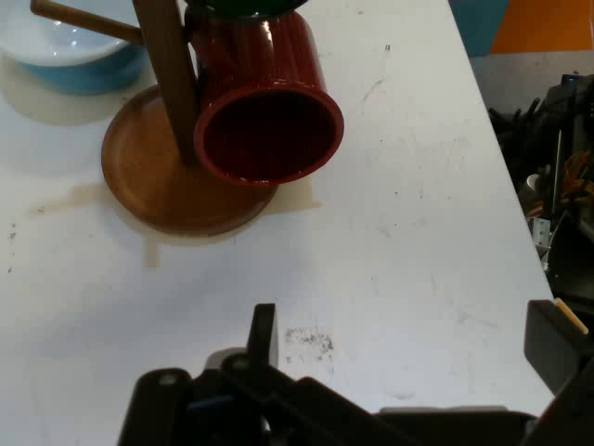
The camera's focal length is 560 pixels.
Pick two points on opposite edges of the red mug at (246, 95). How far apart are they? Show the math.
Real size ≈ 8.2 cm
Endpoints: (199, 99), (325, 90)
Apparent size = √((325 - 199)² + (99 - 90)²) = 126 px
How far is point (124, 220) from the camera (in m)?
0.443
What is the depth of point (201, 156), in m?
0.381
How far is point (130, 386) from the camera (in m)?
0.383
